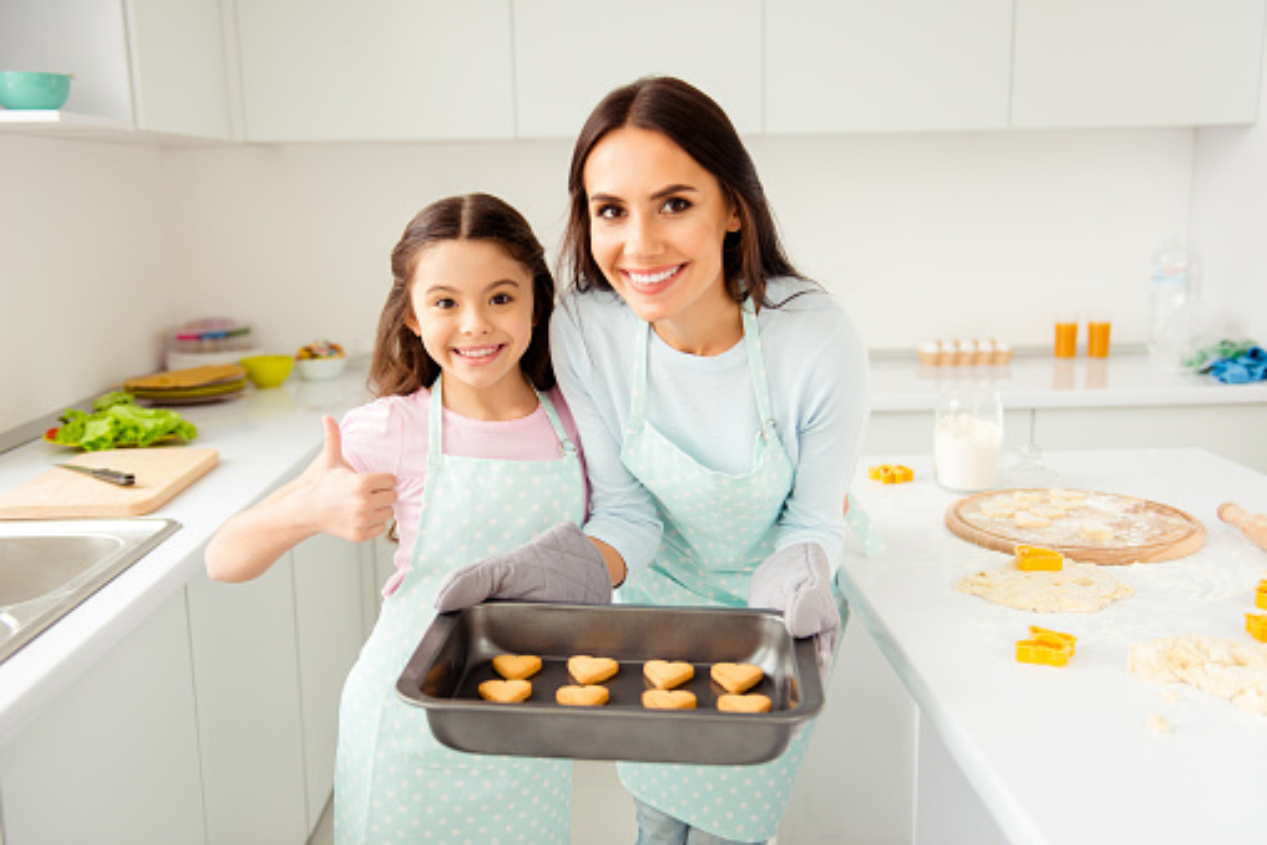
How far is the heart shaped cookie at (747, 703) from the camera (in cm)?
111.2
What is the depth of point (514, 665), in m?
1.218
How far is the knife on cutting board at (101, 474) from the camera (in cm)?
187.0
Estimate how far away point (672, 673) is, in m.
1.194
